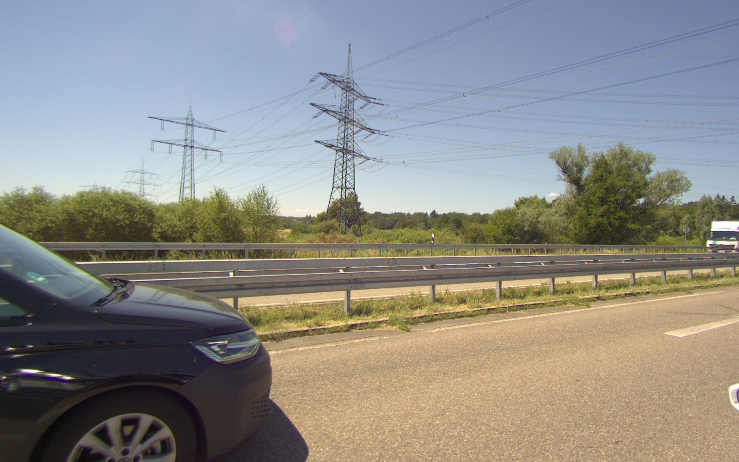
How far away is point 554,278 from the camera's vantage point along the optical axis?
11812 mm

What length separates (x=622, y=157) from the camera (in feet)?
176

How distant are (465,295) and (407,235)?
133ft

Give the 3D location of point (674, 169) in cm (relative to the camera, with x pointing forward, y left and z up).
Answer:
(5229, -4124, 797)

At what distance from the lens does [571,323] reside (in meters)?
6.64

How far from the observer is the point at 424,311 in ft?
22.3

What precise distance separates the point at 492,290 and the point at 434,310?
3.11 m

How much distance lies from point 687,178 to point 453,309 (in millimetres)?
61241

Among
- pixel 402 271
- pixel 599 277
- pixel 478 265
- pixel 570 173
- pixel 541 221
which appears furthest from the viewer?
pixel 570 173

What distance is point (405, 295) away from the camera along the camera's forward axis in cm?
866

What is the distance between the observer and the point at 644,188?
52026mm

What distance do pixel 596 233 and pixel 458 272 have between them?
171ft

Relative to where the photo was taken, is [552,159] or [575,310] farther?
[552,159]

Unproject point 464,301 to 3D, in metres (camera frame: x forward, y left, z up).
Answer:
(8.25, -2.05, -1.43)

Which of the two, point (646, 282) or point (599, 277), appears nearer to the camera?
point (646, 282)

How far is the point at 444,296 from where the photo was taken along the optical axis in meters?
8.49

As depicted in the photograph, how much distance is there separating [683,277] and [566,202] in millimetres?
47335

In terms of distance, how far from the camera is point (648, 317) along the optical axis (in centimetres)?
720

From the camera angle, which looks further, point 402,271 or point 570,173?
point 570,173

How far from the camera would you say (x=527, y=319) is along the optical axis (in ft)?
22.2

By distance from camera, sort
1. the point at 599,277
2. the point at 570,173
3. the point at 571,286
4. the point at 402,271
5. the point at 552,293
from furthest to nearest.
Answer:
the point at 570,173
the point at 599,277
the point at 571,286
the point at 552,293
the point at 402,271

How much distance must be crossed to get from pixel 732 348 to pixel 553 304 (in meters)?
3.30

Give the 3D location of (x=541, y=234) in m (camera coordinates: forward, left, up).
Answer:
(55.63, -24.87, -0.56)
